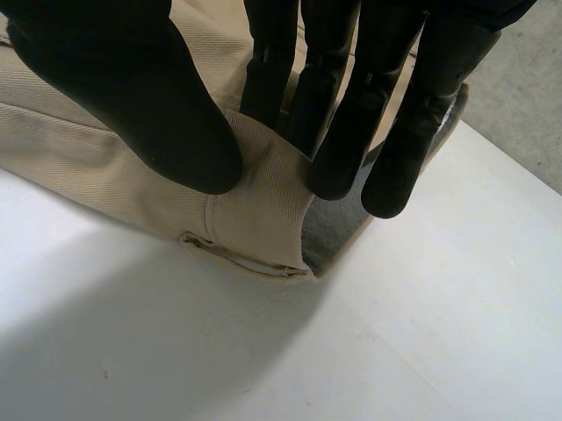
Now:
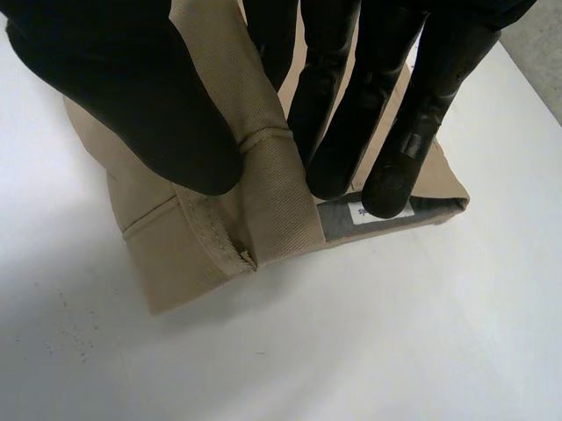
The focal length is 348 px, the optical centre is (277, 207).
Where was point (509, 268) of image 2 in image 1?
[502, 315]
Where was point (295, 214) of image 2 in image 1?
moved
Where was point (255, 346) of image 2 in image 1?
out of view
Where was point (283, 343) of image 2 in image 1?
out of view
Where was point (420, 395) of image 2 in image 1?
out of view
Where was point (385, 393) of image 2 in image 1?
out of view
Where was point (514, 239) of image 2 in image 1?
[488, 269]
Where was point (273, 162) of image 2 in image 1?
moved
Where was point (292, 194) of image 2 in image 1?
moved
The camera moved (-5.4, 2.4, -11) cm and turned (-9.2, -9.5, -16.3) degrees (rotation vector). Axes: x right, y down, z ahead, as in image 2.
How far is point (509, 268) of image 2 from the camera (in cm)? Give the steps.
Match in image 1: (502, 315)
Lens distortion: small
Without the rotation = (502, 315) rotated by (9.2, 9.5, 16.3) degrees = (542, 336)
Disparity in y = 336 - 268 = 68 px
Pixels from centre = 336 - 207 = 129 px
Depth = (focal length * move down - pixels from centre * move ahead) / disparity = (348 * 2.4 - 129 * (-11)) / 68 = (835.2 - (-1419)) / 68 = 2254.2 / 68 = 33.1 cm
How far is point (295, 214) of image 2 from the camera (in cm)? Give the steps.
Match in image 1: it moved, so can't triangulate
Depth ≈ 11.0 cm
